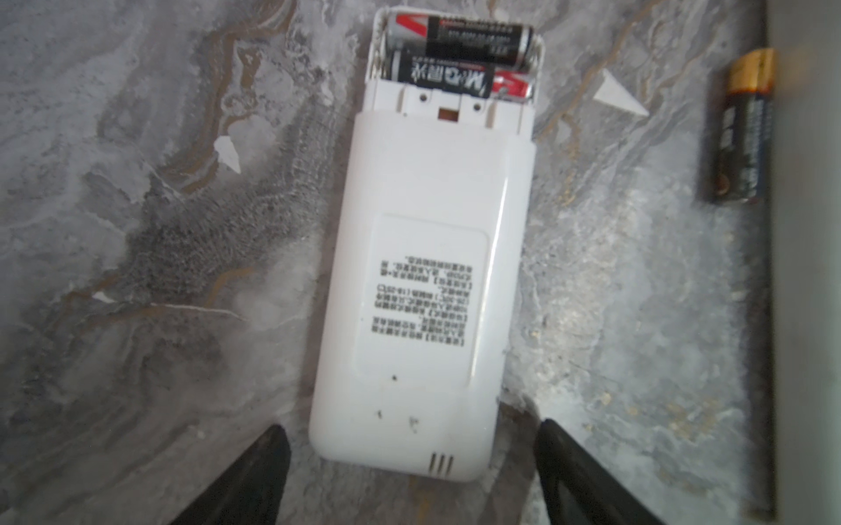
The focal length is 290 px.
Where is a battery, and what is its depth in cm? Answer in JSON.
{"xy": [439, 37], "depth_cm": 8.6}
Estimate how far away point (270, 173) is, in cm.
9.9
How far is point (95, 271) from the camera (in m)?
0.100
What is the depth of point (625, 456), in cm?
9.7
